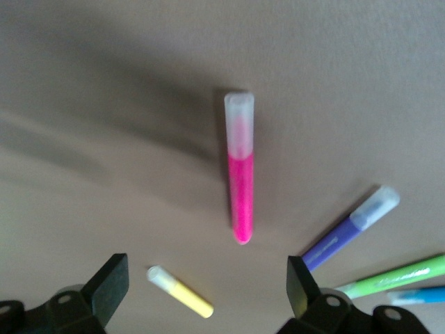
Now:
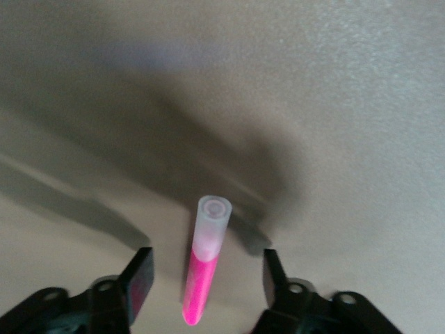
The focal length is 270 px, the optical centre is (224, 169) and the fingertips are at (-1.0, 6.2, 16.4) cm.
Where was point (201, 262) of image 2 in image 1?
[237, 162]
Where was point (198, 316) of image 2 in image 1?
[248, 232]
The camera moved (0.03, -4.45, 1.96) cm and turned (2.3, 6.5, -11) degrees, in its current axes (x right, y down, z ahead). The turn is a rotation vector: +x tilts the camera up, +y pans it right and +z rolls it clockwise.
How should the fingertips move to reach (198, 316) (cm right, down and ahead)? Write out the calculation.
In image 1: (248, 232)
Lens distortion: small
Without the rotation = (248, 232) rotated by (-2.3, -6.5, 11) degrees = (204, 244)
Disparity in y = 244 - 316 = -72 px
Pixels from centre = 244 - 169 = 75 px
Depth = (focal length · move down - pixels from centre · move ahead) / disparity = (270 · (-4.45) - 75 · 1.96) / (-72) = (-1201.5 - 147) / (-72) = -1348.5 / (-72) = 18.7 cm
Right of the camera = (x - centre x) · depth / focal length = (198 - 224) · 18.7 / 270 = -1.8 cm
Down from the camera = (y - centre y) · depth / focal length = (316 - 169) · 18.7 / 270 = 10.2 cm
From the fingertips = (right, down, depth) - fingertips = (-1.8, 10.2, 18.7) - (-1.0, 6.2, 16.4) = (-0.8, 4.0, 2.3) cm
Is that point where the fingertips would close? no
